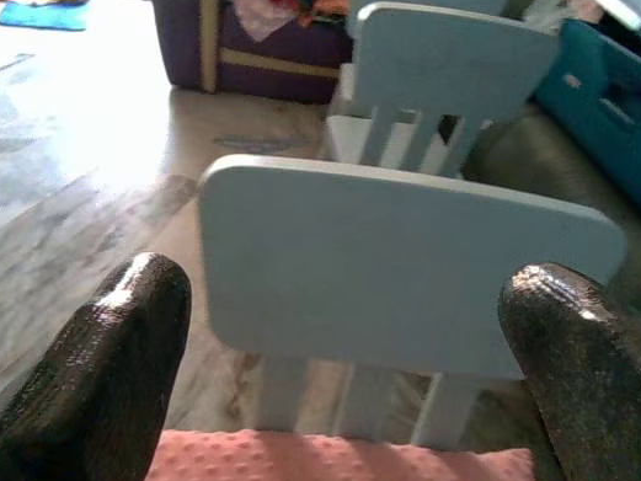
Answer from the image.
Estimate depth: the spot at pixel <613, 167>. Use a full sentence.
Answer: The camera sees the spot at pixel <613, 167> at a depth of 88.2cm.
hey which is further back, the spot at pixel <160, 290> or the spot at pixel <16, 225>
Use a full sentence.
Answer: Looking at the spot at pixel <160, 290> and the spot at pixel <16, 225>, the one further back is the spot at pixel <16, 225>.
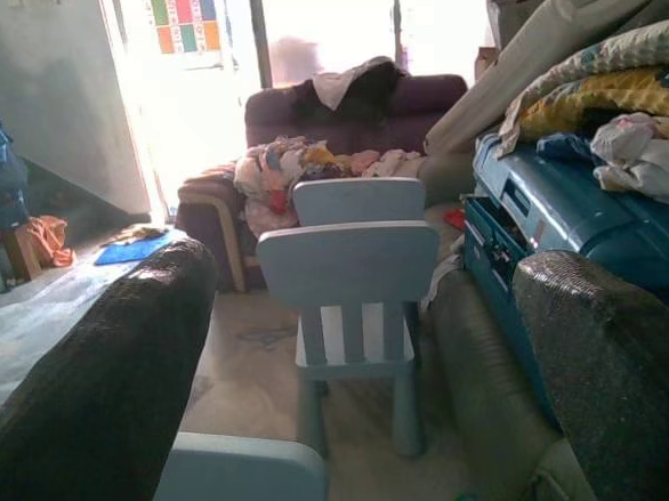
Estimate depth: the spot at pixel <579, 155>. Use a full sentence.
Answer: The camera sees the spot at pixel <579, 155> at a depth of 80.7cm.
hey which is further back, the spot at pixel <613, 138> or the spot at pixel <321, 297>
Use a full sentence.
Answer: Looking at the spot at pixel <613, 138> and the spot at pixel <321, 297>, the one further back is the spot at pixel <321, 297>.
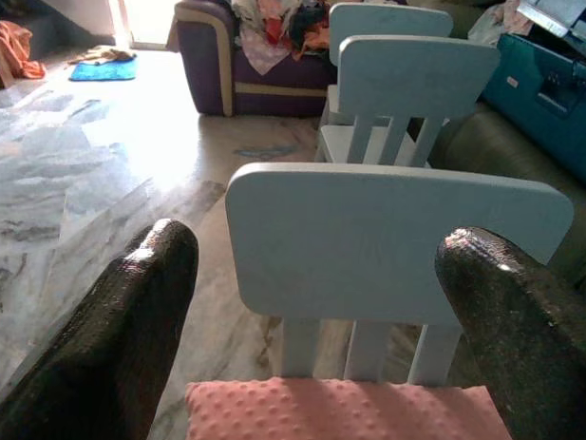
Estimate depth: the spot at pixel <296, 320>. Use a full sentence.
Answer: The camera sees the spot at pixel <296, 320> at a depth of 48.1cm.
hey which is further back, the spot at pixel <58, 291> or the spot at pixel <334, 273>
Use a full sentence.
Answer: Looking at the spot at pixel <58, 291> and the spot at pixel <334, 273>, the one further back is the spot at pixel <58, 291>.
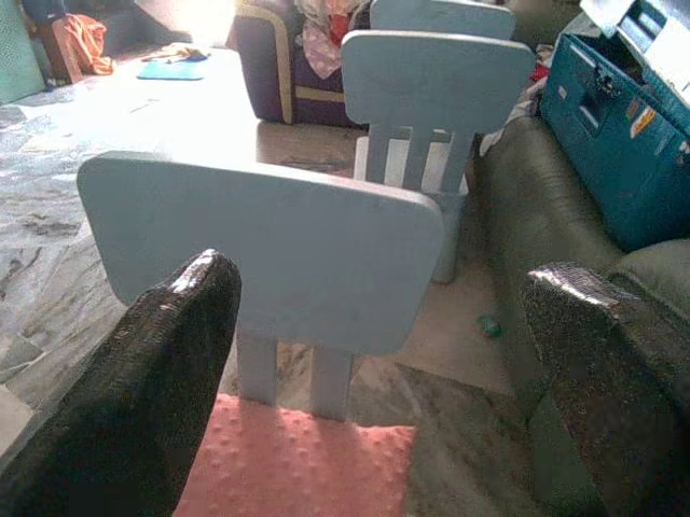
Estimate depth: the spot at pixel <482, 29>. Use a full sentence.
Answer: The camera sees the spot at pixel <482, 29> at a depth of 113.6cm.
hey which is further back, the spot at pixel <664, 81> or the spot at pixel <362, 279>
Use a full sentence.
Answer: Looking at the spot at pixel <664, 81> and the spot at pixel <362, 279>, the one further back is the spot at pixel <664, 81>.
